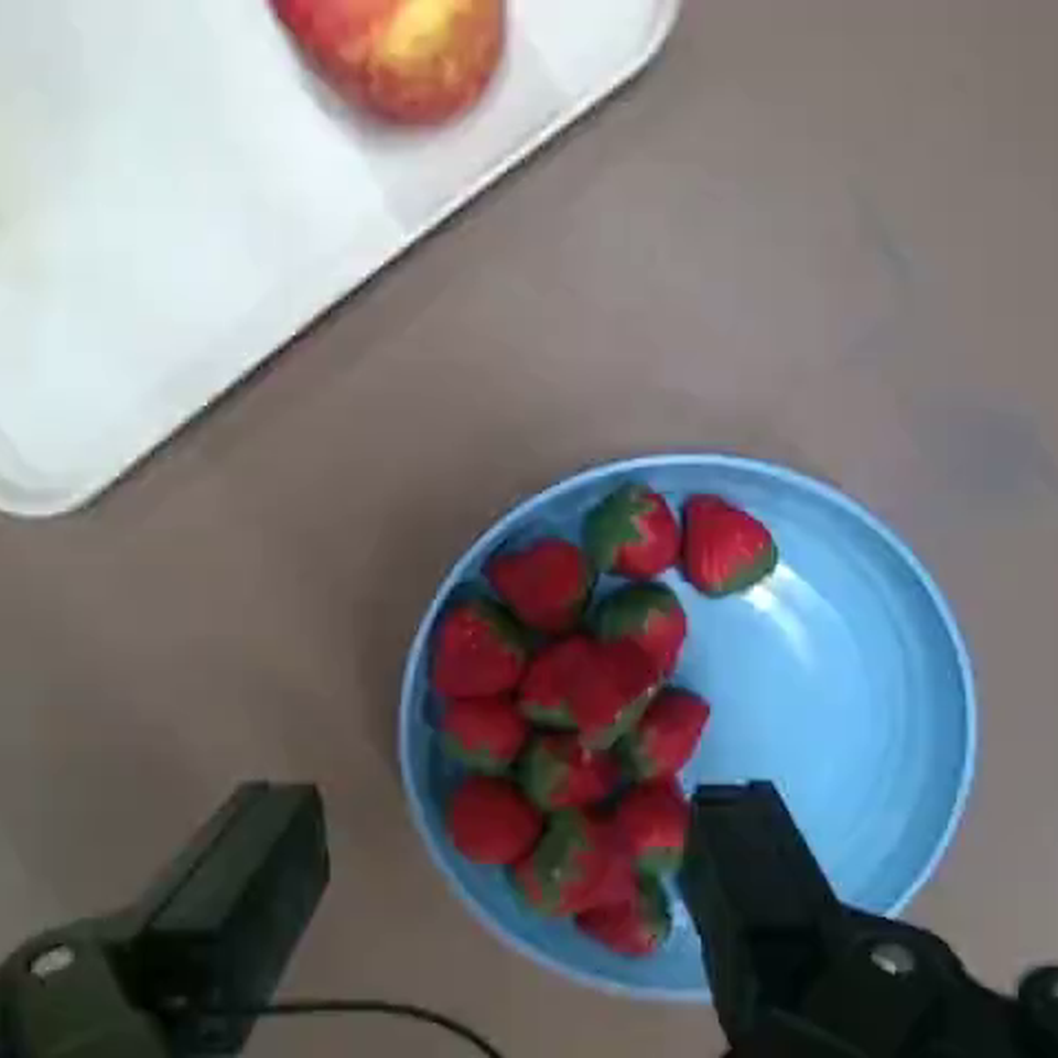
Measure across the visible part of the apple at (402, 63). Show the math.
Physical span ≈ 5.9 cm
Edges: (307, 63), (499, 63)
Span in the image = 499 − 307 = 192 px
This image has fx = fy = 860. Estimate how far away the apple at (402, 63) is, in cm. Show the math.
Distance from the camera = focal length × physical span ÷ span in the image = 860 × 5.9 ÷ 192 = 26.4 cm
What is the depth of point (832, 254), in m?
0.29
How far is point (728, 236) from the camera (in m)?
0.29
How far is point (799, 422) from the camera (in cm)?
29.9
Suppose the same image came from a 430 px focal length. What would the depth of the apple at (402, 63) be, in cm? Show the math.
Distance from the camera = focal length × physical span ÷ span in the image = 430 × 5.9 ÷ 192 = 13.2 cm
